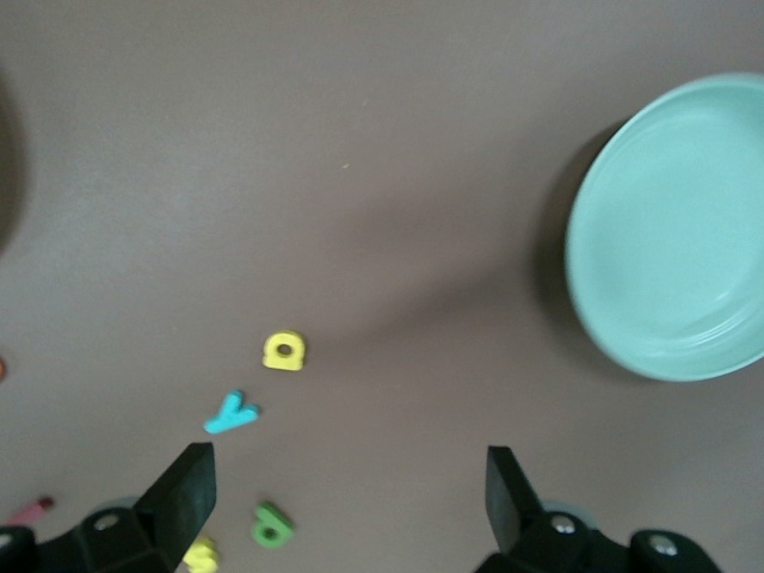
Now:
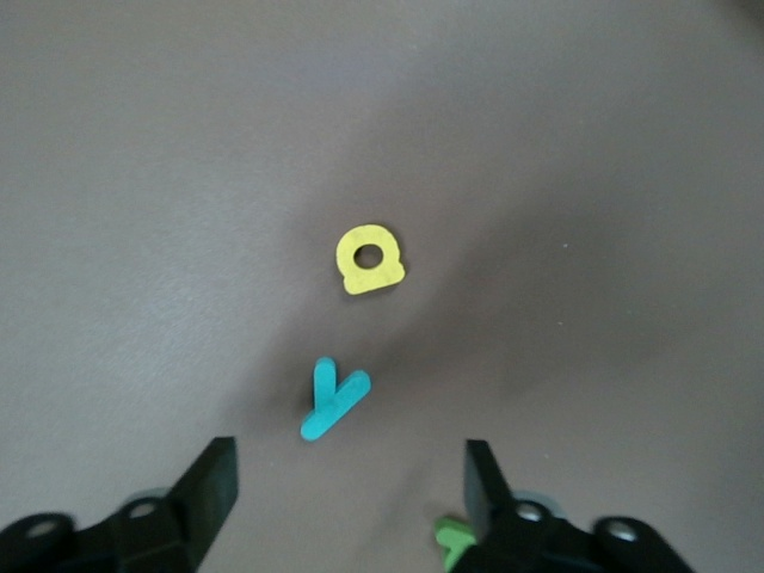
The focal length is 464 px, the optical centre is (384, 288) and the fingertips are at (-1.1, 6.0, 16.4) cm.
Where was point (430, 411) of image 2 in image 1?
[286, 442]
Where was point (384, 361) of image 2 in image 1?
[272, 407]
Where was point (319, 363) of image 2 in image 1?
[232, 394]
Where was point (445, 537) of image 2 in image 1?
[261, 513]
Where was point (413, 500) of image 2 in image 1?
[252, 486]
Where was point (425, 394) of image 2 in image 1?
[287, 432]
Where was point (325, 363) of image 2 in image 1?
[235, 396]
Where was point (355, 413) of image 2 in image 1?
[242, 428]
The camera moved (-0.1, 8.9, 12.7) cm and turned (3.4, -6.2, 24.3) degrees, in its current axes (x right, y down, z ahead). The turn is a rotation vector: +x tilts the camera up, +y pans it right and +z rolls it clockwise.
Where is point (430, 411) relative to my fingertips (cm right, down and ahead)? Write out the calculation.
In image 1: (286, 442)
Lens distortion: small
Corrected for the turn = (286, 442) rotated by (-3.4, 6.2, -24.3) degrees = (413, 488)
Parallax in y = 488 − 411 = 77 px
Pixels from centre = 488 − 288 = 200 px
Depth = (focal length × move down − pixels from centre × move ahead) / parallax = (464 × 8.9 − 200 × 12.7) / 77 = (4129.6 − 2540) / 77 = 1589.6 / 77 = 20.6 cm
Right of the camera = (x − centre x) × depth / focal length = (430 − 384) × 20.6 / 464 = 2.0 cm
Down from the camera = (y − centre y) × depth / focal length = (411 − 288) × 20.6 / 464 = 5.5 cm
From the fingertips = (right, down, depth) − fingertips = (2.0, 5.5, 20.6) − (-1.1, 6.0, 16.4) = (3.1, -0.5, 4.2) cm
Is that point where the fingertips would close? no
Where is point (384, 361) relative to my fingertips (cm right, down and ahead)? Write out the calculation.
In image 1: (272, 407)
Lens distortion: small
Corrected for the turn = (272, 407) rotated by (-3.4, 6.2, -24.3) degrees = (385, 460)
Parallax in y = 460 − 361 = 99 px
Pixels from centre = 460 − 288 = 172 px
Depth = (focal length × move down − pixels from centre × move ahead) / parallax = (464 × 8.9 − 172 × 12.7) / 99 = (4129.6 − 2184.4) / 99 = 1945.2 / 99 = 19.6 cm
Right of the camera = (x − centre x) × depth / focal length = (384 − 384) × 19.6 / 464 = 0.0 cm
Down from the camera = (y − centre y) × depth / focal length = (361 − 288) × 19.6 / 464 = 3.1 cm
From the fingertips = (right, down, depth) − fingertips = (0.0, 3.1, 19.6) − (-1.1, 6.0, 16.4) = (1.1, -2.9, 3.2) cm
Is that point where the fingertips would close? no
